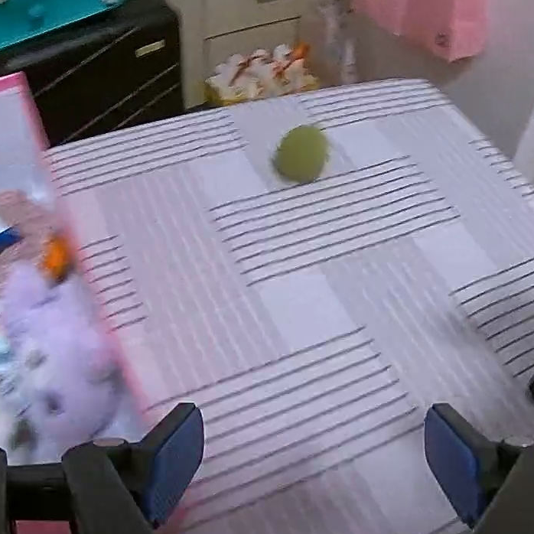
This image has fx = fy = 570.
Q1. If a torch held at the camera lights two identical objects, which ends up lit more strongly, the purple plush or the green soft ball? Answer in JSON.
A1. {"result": "the purple plush"}

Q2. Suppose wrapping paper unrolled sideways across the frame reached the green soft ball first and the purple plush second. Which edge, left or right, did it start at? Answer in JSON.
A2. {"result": "right"}

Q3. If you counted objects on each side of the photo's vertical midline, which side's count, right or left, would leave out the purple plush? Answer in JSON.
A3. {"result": "right"}

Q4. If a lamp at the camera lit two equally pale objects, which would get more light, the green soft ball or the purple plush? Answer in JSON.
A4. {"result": "the purple plush"}

